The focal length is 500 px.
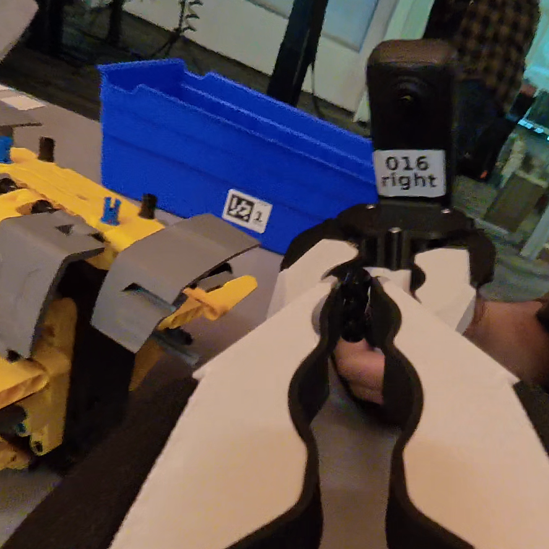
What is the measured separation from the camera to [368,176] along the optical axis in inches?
25.20

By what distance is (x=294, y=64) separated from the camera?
1.677m

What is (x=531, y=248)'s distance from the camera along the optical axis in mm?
3805

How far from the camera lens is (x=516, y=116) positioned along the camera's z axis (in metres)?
3.524

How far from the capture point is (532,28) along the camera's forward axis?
171.2cm

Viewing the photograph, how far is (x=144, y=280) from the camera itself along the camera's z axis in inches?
6.16

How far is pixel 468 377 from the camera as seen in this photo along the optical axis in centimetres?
8.9

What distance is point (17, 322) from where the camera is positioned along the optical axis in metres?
0.157

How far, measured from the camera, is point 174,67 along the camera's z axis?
0.621 metres

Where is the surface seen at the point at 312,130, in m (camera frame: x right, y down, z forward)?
(0.056, -0.171, 0.641)
